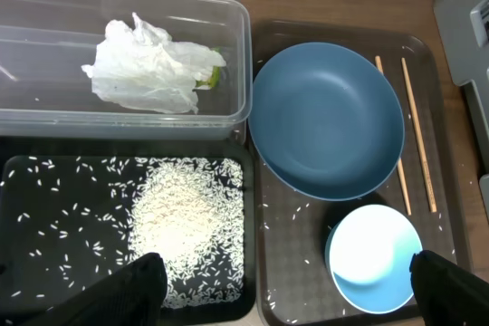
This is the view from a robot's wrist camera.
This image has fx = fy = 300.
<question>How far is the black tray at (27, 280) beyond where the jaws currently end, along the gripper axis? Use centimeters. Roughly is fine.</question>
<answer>14 centimeters forward.</answer>
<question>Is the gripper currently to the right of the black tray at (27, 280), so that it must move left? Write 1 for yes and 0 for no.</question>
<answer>1</answer>
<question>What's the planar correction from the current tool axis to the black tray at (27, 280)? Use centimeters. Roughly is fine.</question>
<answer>25 centimeters left, then 16 centimeters down.</answer>
